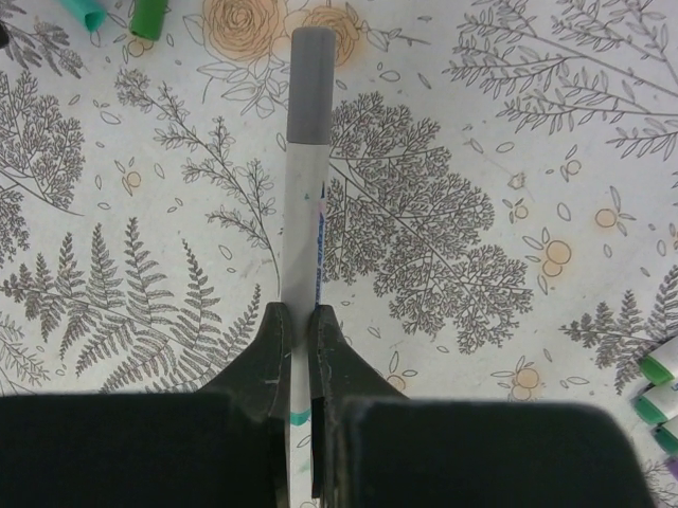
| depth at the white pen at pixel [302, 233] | 13.3 centimeters |
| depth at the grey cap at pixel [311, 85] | 12.2 centimeters |
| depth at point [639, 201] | 20.6 centimeters |
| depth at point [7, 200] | 22.7 centimeters |
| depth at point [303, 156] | 12.7 centimeters |
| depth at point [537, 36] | 20.1 centimeters |
